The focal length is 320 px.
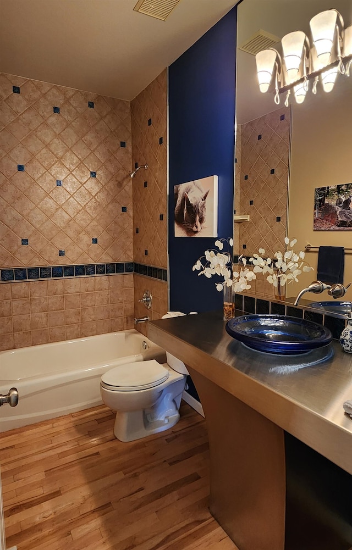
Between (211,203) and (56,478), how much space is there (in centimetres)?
191

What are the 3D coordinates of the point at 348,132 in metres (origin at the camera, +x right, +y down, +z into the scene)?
(0.72, -0.60, 1.34)

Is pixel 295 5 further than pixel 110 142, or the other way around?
pixel 110 142

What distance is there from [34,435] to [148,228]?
6.17ft

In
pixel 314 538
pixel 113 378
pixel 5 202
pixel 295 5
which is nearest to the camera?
pixel 314 538

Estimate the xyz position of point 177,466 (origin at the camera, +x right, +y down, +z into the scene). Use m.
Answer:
(0.01, 1.15, 1.93)

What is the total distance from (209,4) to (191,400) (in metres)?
2.65

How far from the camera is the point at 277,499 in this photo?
3.85 ft

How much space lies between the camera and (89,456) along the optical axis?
2021 mm

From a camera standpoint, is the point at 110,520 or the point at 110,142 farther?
the point at 110,142

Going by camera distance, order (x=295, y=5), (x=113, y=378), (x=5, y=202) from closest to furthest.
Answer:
(x=295, y=5)
(x=113, y=378)
(x=5, y=202)

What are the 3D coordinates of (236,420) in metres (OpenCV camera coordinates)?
(0.24, 0.58, 1.28)

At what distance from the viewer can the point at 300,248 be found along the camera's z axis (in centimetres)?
155

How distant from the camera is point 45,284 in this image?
116 inches

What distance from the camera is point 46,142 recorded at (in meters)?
2.81

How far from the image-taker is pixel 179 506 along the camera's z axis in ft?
5.41

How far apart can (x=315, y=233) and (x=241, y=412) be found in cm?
86

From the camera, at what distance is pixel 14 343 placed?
2.87m

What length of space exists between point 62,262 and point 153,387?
1546mm

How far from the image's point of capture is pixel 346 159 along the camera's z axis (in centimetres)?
134

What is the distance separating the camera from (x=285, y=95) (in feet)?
5.15

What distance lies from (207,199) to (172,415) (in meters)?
1.57
